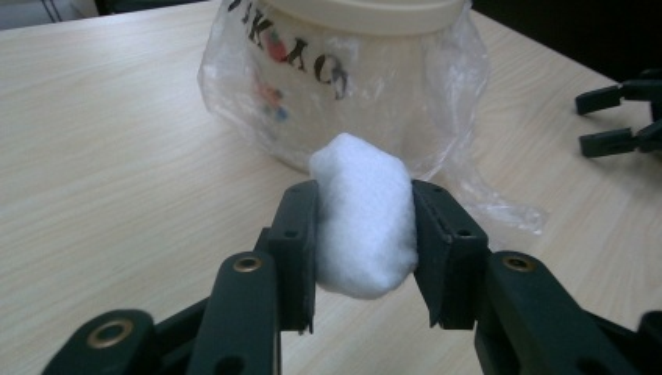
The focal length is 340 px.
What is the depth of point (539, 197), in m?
0.288
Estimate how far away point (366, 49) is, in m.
0.176
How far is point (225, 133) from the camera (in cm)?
27.7
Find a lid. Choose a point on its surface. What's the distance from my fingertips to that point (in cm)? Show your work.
Where the fingertips would meet: pixel (360, 210), depth ≈ 11.4 cm
Lid: pixel (375, 17), depth ≈ 16.4 cm
Forward = object depth − fingertip depth = 16.4 − 11.4 = 5.0 cm
Right of the fingertips ≈ 1.2 cm
Down from the fingertips ≈ -9.0 cm
Distance = √(forward² + right² + down²) = √(5.0² + 1.2² + (-9.0)²) = 10.4 cm
